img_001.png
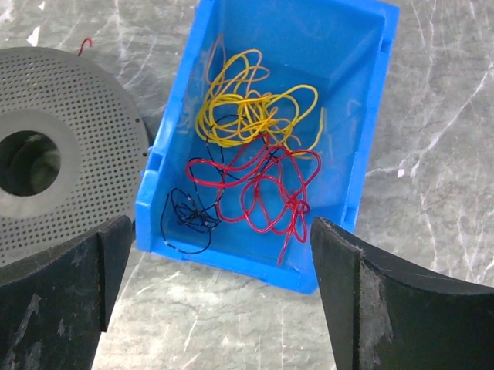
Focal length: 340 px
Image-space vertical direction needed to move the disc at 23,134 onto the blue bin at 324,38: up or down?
Up.
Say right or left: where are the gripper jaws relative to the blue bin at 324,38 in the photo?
Left.
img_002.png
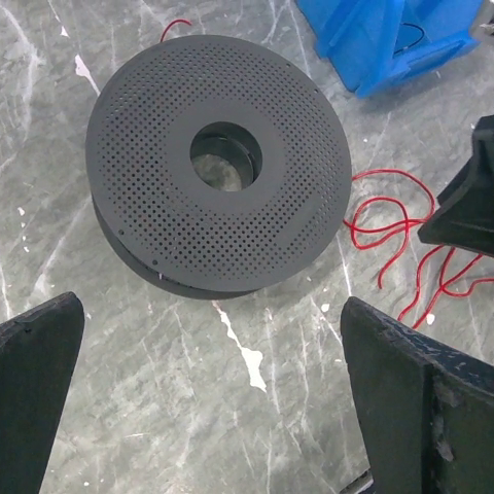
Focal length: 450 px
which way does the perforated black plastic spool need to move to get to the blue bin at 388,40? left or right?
Right.
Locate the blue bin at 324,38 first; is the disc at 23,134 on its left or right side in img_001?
Left.
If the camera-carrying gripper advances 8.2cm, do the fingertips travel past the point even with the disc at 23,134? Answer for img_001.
No.
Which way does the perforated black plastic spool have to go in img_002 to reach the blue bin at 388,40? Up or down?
Up.
